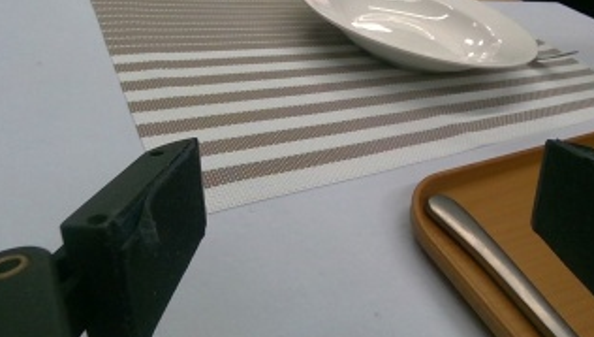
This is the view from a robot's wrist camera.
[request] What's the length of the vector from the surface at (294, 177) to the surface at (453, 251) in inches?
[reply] 3.3 inches
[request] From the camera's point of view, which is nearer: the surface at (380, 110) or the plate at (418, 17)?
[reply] The surface at (380, 110)
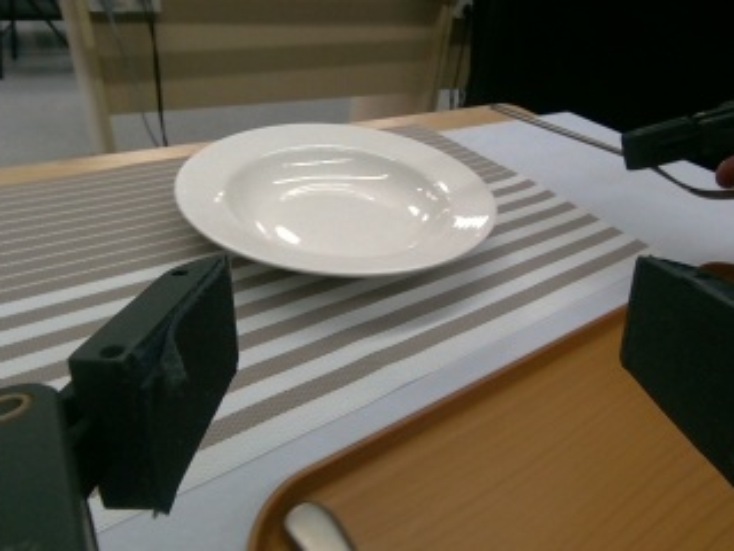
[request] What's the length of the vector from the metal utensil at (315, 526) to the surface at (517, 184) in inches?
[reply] 14.1 inches
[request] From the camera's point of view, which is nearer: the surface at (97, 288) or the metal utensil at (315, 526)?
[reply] The metal utensil at (315, 526)
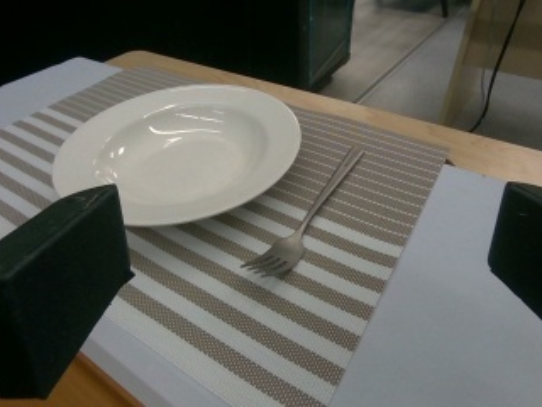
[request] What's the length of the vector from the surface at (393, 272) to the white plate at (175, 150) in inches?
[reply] 9.3 inches
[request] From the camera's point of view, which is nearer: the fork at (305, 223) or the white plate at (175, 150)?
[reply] The fork
